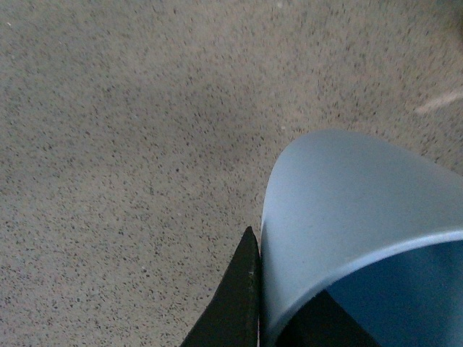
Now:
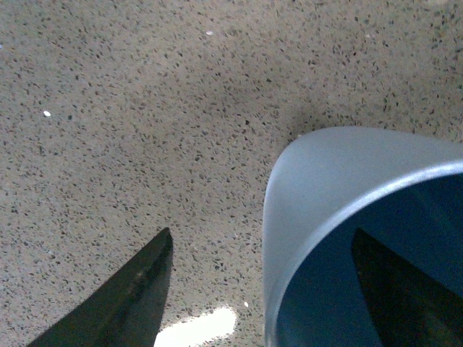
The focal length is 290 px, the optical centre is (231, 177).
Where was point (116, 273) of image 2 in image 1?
on the gripper
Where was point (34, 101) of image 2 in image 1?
[153, 157]
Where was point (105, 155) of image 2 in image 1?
[199, 200]
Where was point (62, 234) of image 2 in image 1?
[157, 253]
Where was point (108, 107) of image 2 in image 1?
[207, 167]
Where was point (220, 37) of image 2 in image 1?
[288, 133]
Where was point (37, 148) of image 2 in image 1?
[150, 189]
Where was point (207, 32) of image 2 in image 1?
[280, 128]
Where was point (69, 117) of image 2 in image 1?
[177, 171]
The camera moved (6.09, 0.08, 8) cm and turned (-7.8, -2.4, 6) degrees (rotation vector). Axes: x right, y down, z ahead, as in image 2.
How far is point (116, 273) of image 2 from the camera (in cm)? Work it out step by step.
Same point in image 1: it moves with the camera, so can't triangulate
Depth by eye ~ 7.5 cm
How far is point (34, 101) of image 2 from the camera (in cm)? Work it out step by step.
Same point in image 1: (153, 157)
Lens distortion: small
Corrected for the turn = (153, 157) rotated by (7.8, 2.4, -6) degrees = (161, 125)
Disparity in x = 161 - 34 = 127 px
Pixels from centre = 161 - 231 = -70 px
Depth = (focal length * move right - pixels from centre * move ahead) / disparity = (290 * 6.09 - (-70) * 8) / 127 = (1766.1 - (-560)) / 127 = 2326.1 / 127 = 18.3 cm
